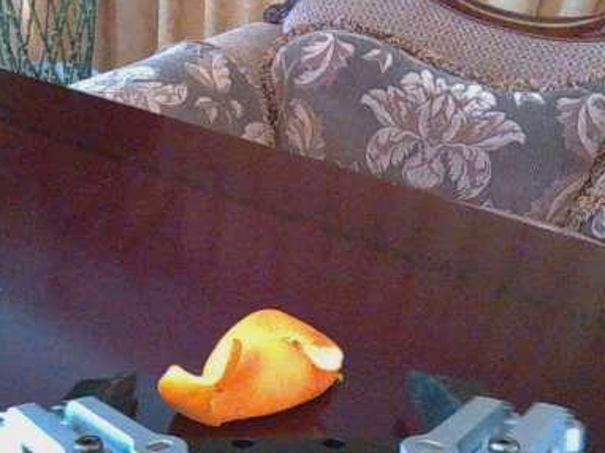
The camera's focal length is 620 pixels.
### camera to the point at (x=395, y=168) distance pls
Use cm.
128.0 centimeters

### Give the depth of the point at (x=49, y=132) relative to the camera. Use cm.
39.1 centimeters

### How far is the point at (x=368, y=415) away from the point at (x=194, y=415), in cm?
6.0 centimeters

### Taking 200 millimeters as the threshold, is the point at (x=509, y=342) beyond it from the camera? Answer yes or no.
Yes

